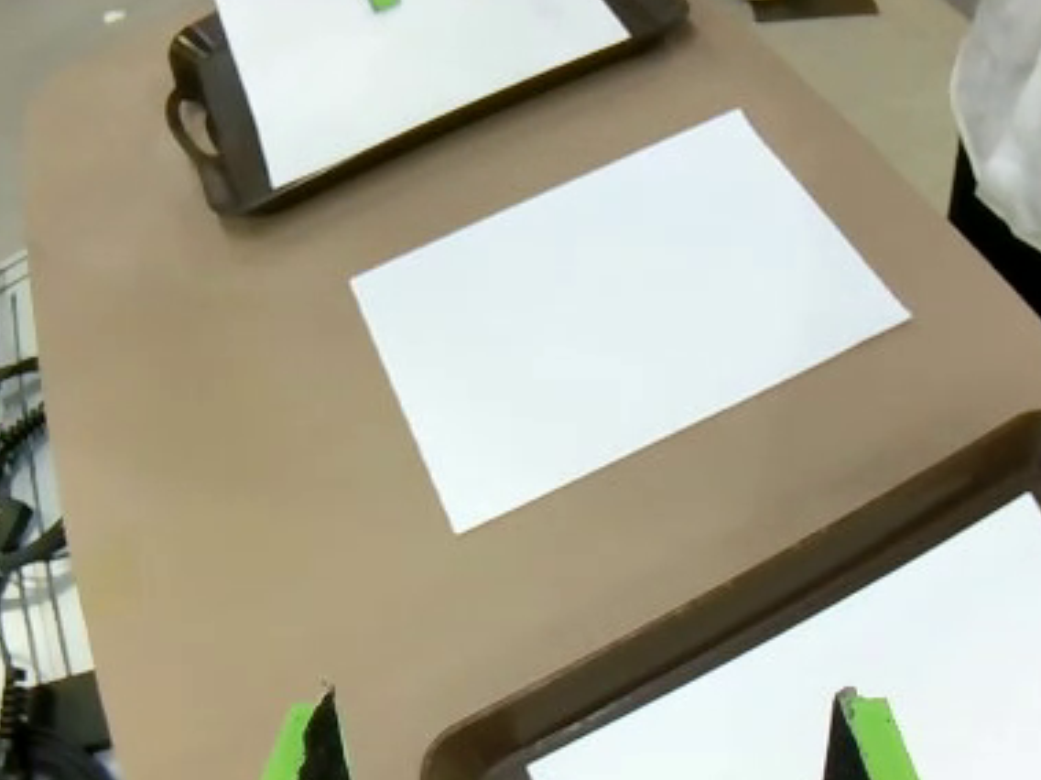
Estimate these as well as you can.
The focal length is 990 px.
Q1. The white sheet @ column 622, row 306 length? (Unit: cm)
A1. 29.4 centimetres

